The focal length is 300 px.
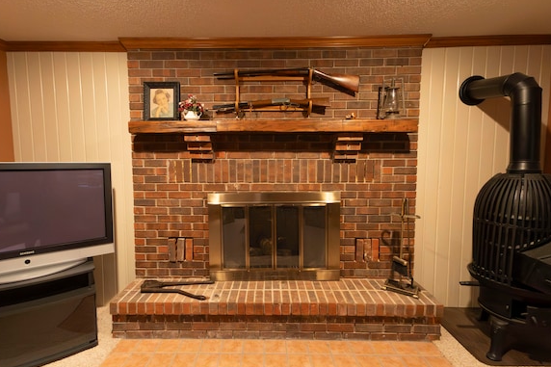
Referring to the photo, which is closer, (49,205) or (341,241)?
(49,205)

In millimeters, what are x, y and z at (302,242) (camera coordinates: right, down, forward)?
(219, 476, 2484)

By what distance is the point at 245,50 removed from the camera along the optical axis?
7.85 ft

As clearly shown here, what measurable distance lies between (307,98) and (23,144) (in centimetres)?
238

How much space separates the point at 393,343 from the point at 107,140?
268 centimetres

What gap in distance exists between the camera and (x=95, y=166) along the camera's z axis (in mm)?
2053

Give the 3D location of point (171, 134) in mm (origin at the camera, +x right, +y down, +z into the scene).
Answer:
(-851, -403, 2448)

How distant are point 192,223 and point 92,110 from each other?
125 centimetres

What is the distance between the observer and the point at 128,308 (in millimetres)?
2084

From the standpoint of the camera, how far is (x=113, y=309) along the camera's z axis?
2076mm

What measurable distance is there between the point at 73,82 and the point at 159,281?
1.77 metres

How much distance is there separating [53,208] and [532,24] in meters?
3.52

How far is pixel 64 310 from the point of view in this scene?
75.7 inches

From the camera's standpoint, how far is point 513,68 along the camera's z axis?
8.05 ft

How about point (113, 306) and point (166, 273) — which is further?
point (166, 273)

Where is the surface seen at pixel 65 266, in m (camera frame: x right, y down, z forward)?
(-1.41, 0.56, 1.99)

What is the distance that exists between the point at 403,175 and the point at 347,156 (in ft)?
1.61

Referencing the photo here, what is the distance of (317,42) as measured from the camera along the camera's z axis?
237 centimetres

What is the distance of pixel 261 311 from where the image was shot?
214 centimetres

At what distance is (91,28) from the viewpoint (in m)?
2.11

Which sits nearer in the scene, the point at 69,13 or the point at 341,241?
the point at 69,13
